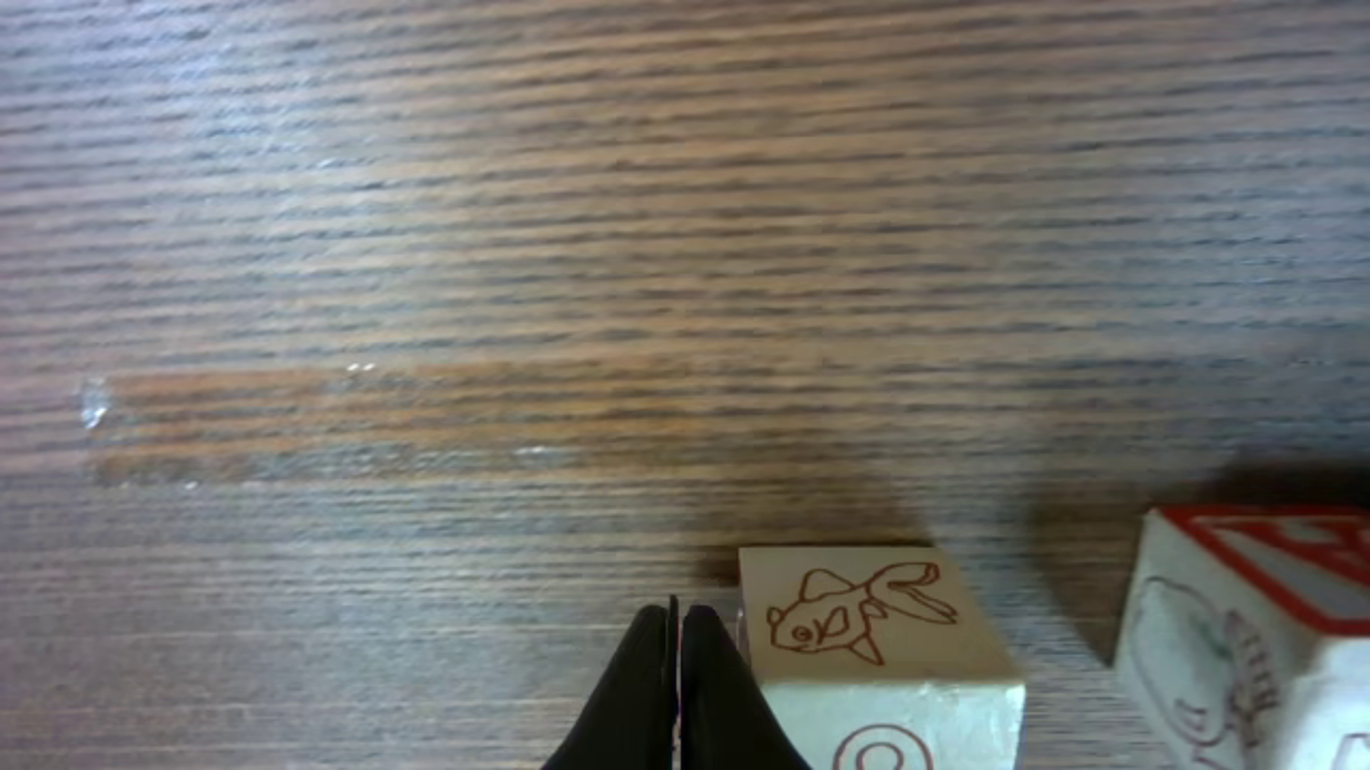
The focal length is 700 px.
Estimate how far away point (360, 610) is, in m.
0.11
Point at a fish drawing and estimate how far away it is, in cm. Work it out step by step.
Position in the image: (820, 623)
Edges: (769, 622), (953, 609)
Span in the image = sqrt((953 - 769)**2 + (622 - 609)**2) = 184 px
Physical span ~ 2.4 cm
Distance = focal length * physical span / span in the image = 700 * 2.4 / 184 = 9.1 cm
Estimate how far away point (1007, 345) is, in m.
0.09
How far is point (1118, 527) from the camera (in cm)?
10.1
